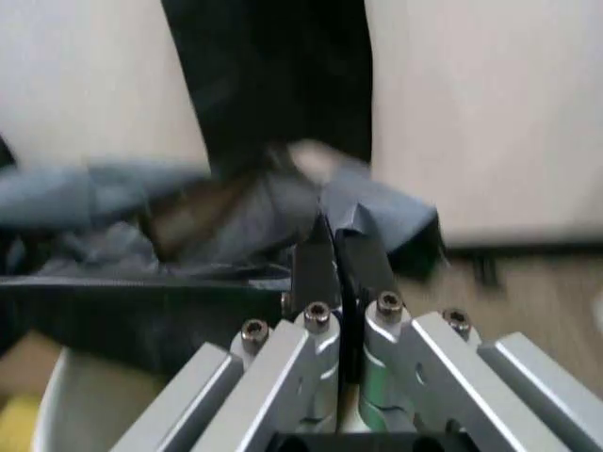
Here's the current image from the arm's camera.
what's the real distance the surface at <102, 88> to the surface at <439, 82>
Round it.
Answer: 55 cm
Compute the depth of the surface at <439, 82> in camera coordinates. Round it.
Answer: 44 cm
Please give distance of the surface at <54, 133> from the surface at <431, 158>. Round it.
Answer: 68 cm
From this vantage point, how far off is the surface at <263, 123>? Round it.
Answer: 47 cm
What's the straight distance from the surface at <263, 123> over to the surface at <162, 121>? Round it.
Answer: 19 cm
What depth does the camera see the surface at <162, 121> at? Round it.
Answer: 53 cm
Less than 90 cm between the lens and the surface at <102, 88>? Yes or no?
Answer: yes
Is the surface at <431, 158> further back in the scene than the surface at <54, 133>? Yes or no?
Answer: no
